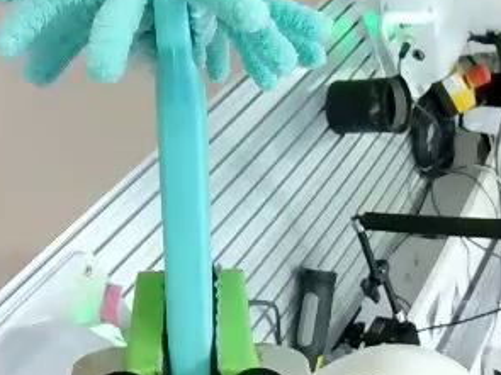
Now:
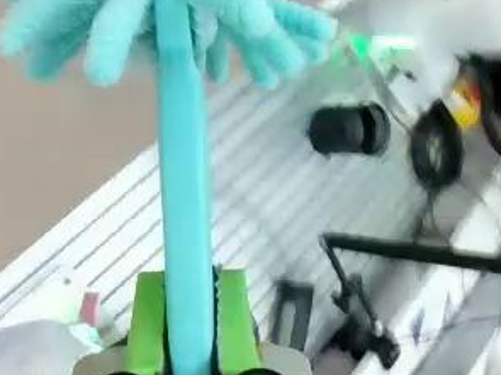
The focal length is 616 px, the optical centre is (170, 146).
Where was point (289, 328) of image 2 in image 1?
[311, 318]
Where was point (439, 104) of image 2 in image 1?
[437, 87]
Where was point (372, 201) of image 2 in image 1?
[381, 185]
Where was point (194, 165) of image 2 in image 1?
moved
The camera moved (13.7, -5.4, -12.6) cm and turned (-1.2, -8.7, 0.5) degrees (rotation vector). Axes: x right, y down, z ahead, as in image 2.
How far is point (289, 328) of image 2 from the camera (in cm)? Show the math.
Same point in image 1: (311, 318)
Lens distortion: too large to triangulate
Depth by eye ≈ 90.0 cm
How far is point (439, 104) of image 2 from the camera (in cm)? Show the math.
Same point in image 1: (437, 87)
Lens distortion: too large to triangulate
Depth by eye ≈ 110.7 cm
